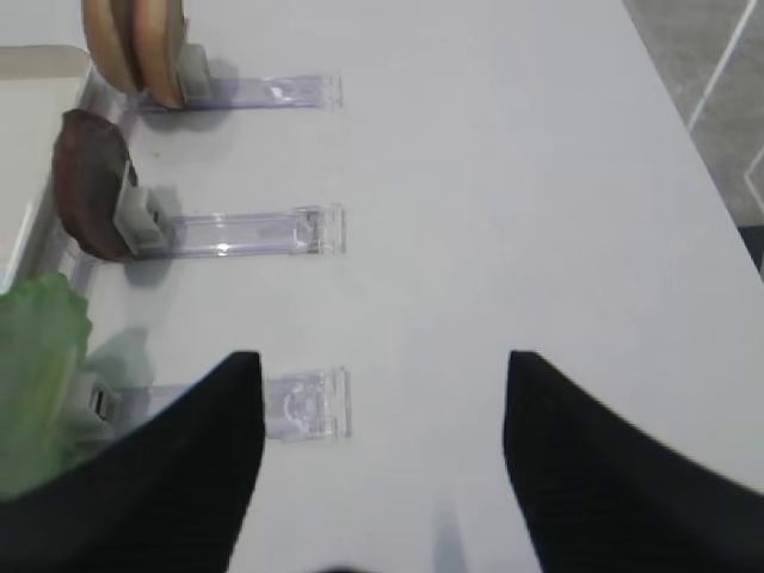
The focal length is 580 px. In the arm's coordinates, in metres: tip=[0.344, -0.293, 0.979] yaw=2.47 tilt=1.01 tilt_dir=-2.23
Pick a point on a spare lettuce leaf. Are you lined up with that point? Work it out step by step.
Spare lettuce leaf: pixel (36, 371)
Going straight down, the gripper lands at: (390, 564)
Error right in the image ≈ -0.159 m
Error up in the image ≈ 0.068 m
Image right, in the arm's axes = (cos(yaw), sin(yaw)) = (cos(2.47), sin(2.47)) = (-0.783, 0.622)
Image up, in the arm's axes = (-sin(yaw), cos(yaw)) = (-0.622, -0.783)
Move = error right × image right + error up × image up = -0.159 × (-0.783, 0.622) + 0.068 × (-0.622, -0.783) = (0.082, -0.152) m
New position = tip + move = (0.344, -0.293) + (0.082, -0.152) = (0.426, -0.445) m
Length of the move = √(0.082² + (-0.152)²) = 0.173 m
Lined up (within 0.02 m)? 0.173 ≥ 0.02, so no
